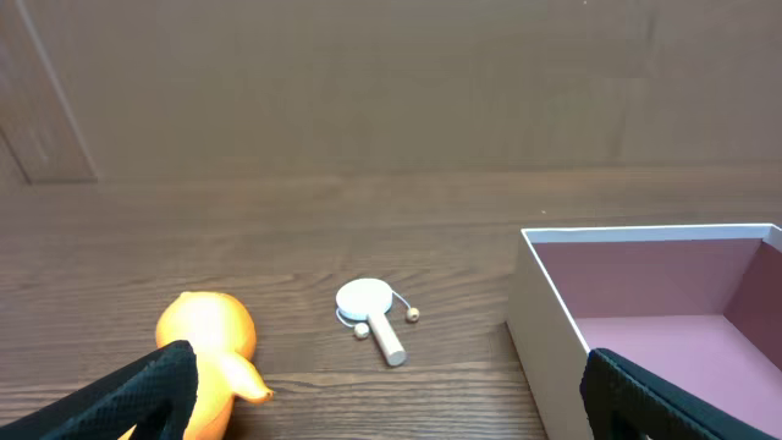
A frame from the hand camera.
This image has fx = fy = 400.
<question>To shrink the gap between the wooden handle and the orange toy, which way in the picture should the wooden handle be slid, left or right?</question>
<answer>left</answer>
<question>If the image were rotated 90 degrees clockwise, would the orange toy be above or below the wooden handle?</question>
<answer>above</answer>
